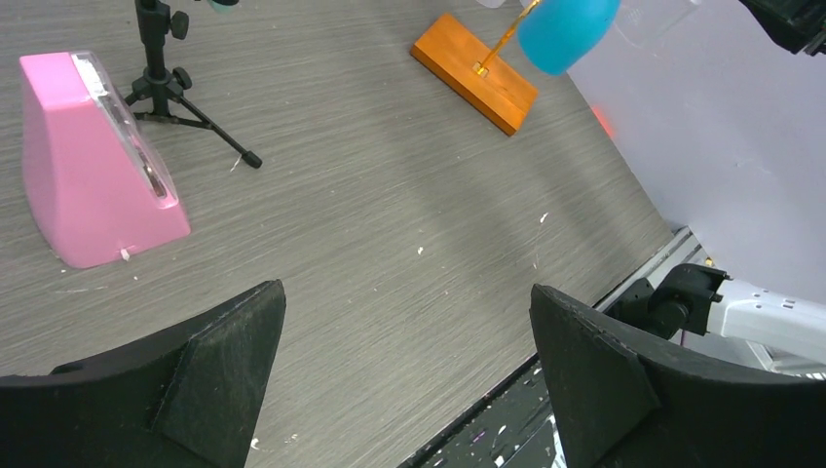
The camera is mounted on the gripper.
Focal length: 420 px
### Is the pink wedge-shaped box at (107, 209) positioned to the left or right of the gripper in this frame?
Left

